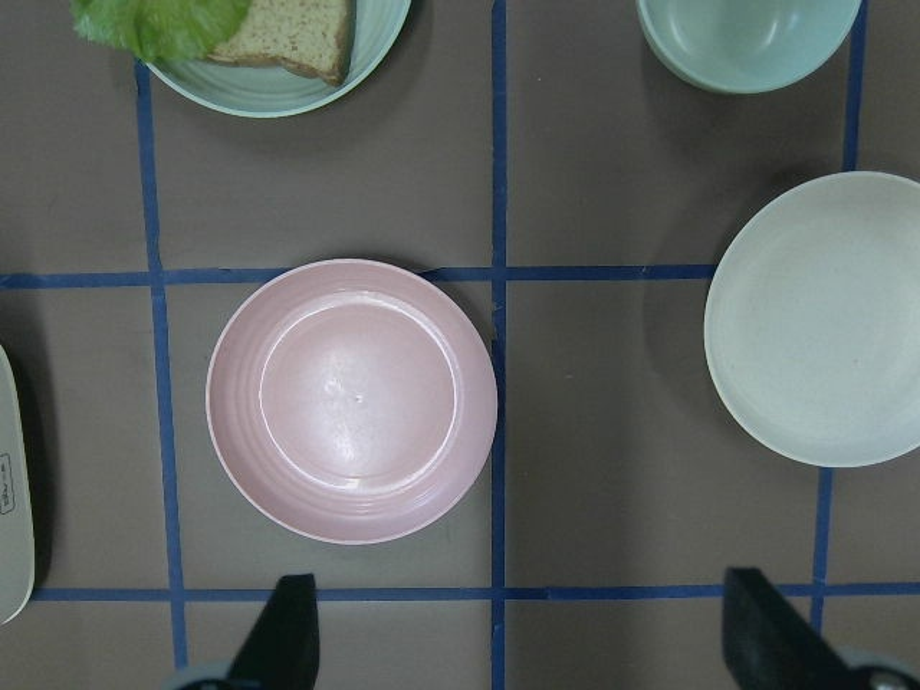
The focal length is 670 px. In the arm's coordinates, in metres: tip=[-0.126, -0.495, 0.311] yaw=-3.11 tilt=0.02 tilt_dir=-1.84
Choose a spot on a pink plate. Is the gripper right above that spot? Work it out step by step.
Pink plate: at (352, 406)
Going straight down, the gripper lands at: (481, 386)
Error right in the picture ≈ -0.094 m
Error up in the picture ≈ -0.013 m
Picture right, in the arm's axes = (cos(yaw), sin(yaw)) = (cos(-3.11), sin(-3.11)) = (-1.000, -0.032)
Picture up, in the arm's axes = (-sin(yaw), cos(yaw)) = (0.032, -1.000)
Move = error right * picture right + error up * picture up = -0.094 * (-1.000, -0.032) + (-0.013) * (0.032, -1.000) = (0.094, 0.016) m
Goal = tip + move = (-0.126, -0.495) + (0.094, 0.016) = (-0.032, -0.479) m
Length of the move = sqrt(0.094^2 + 0.016^2) = 0.095 m
Lined up (within 0.02 m)? 0.095 >= 0.02, so no
